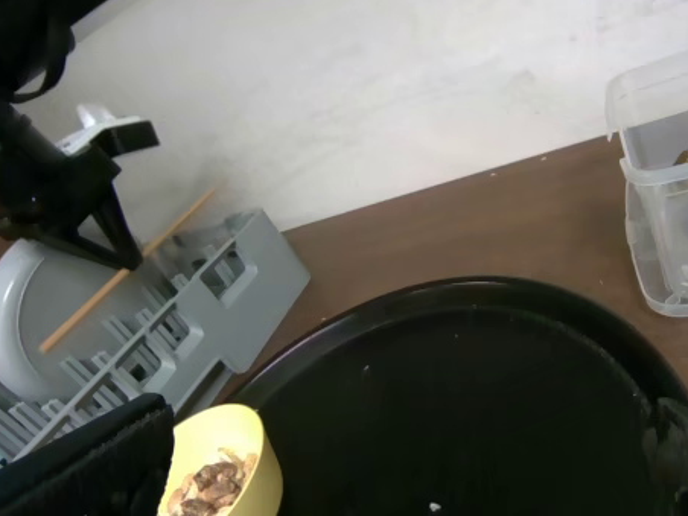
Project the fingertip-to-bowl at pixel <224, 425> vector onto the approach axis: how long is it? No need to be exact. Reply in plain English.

Roughly 7 inches ahead of the tips.

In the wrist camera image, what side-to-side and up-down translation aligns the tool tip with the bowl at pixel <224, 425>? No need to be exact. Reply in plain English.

Shift 5 inches to the left and 7 inches down.

